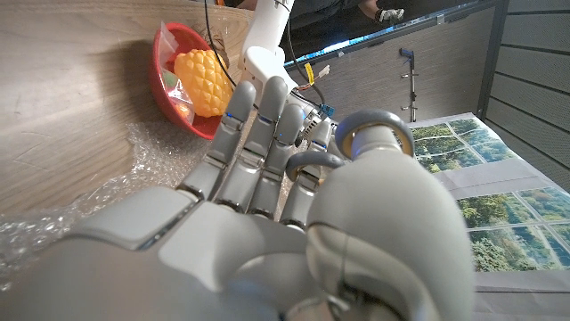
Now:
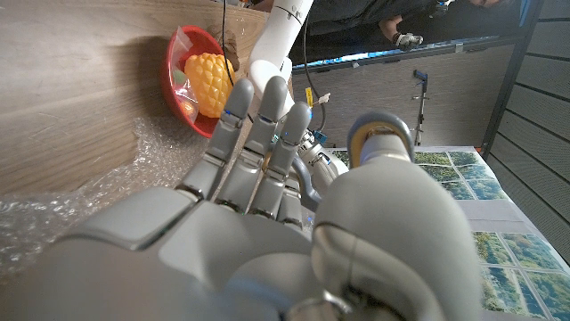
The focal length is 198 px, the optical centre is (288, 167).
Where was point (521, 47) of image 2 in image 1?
[501, 8]
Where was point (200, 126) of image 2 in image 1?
[199, 128]
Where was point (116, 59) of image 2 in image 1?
[99, 67]
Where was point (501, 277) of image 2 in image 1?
[527, 235]
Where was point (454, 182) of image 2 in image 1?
[459, 150]
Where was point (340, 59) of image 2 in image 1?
[324, 50]
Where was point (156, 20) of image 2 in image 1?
[136, 23]
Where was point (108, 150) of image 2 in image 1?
[104, 165]
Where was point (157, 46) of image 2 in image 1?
[141, 51]
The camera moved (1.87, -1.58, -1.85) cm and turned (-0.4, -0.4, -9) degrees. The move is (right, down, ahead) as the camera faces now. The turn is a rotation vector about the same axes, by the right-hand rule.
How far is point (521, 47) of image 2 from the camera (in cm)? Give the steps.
In image 1: (501, 8)
Lens distortion: small, but non-square pixels can throw off triangulation
Depth by eye ~ 149.5 cm
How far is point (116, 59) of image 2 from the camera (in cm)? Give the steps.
In image 1: (99, 67)
Lens distortion: small, but non-square pixels can throw off triangulation
Depth by eye ~ 24.7 cm
